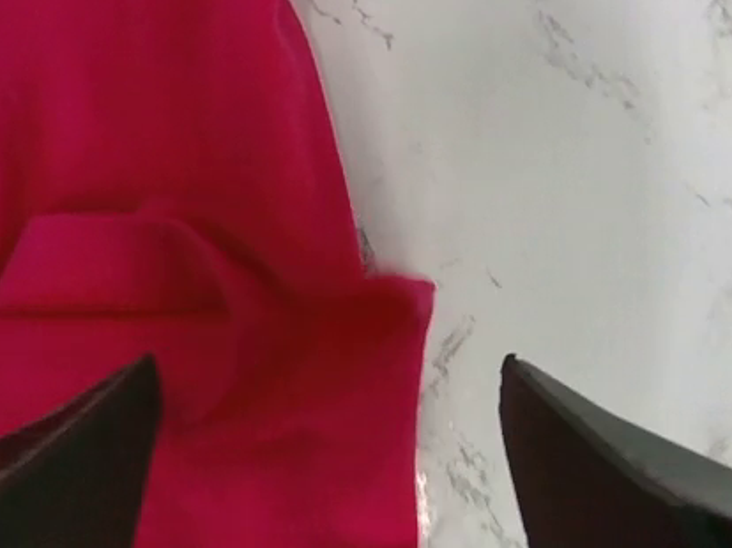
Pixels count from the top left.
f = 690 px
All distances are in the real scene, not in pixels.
pixel x=619, y=156 / pixel x=453, y=437 distance: 10.0 centimeters.
pixel x=181, y=419 / pixel x=197, y=234 distance: 4.7 centimeters.
pixel x=430, y=294 / pixel x=144, y=151 distance: 9.0 centimeters.
depth at pixel x=144, y=151: 17.4 centimeters.
pixel x=197, y=234 z distance from camera: 17.4 centimeters.
